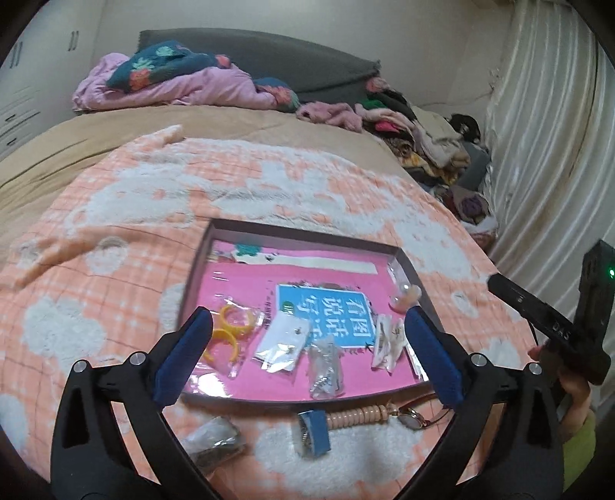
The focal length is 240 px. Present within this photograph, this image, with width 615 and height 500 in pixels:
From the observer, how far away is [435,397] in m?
0.22

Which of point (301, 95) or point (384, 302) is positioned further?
point (301, 95)

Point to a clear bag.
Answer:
(215, 442)

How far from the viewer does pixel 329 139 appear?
1.02 metres

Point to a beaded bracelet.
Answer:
[357,415]

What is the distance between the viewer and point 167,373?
0.06m

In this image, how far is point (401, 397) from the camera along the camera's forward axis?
0.22 metres

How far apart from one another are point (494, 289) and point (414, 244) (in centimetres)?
32.9

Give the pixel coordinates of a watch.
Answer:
[413, 417]

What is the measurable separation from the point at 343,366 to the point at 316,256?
168 millimetres

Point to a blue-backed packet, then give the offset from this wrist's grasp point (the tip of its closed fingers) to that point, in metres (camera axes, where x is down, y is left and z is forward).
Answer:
(313, 430), offset (0.117, -0.006, 0.019)

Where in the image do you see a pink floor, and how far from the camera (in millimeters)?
[238, 269], 294 millimeters

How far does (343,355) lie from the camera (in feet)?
0.79

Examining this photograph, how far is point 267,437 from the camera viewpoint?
0.16m

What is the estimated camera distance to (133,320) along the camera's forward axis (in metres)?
0.20

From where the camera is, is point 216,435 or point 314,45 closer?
point 216,435

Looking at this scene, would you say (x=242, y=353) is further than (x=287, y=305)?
No

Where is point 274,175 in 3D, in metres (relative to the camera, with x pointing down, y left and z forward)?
(-0.165, 0.077, 0.545)

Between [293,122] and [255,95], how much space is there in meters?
0.34

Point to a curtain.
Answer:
[545,134]

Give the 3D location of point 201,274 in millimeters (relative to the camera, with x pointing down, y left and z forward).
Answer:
(35, 127, 263)

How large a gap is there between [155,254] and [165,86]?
4.144ft

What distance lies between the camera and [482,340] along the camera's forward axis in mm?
298
